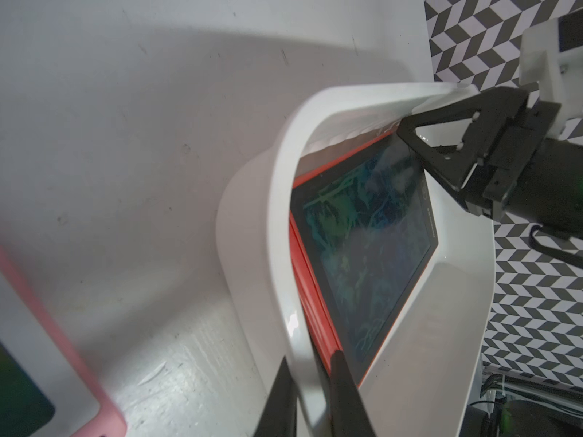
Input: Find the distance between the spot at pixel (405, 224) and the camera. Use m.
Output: Looks like 0.21 metres.
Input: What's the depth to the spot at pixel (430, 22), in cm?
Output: 43 centimetres, roughly.
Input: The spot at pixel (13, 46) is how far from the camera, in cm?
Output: 9 centimetres, roughly.
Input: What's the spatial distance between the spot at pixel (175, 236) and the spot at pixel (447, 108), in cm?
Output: Around 21 centimetres, point to point.
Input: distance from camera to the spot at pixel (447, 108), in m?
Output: The camera is 0.19 metres from the spot at pixel (447, 108).
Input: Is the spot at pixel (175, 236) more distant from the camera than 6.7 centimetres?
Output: Yep
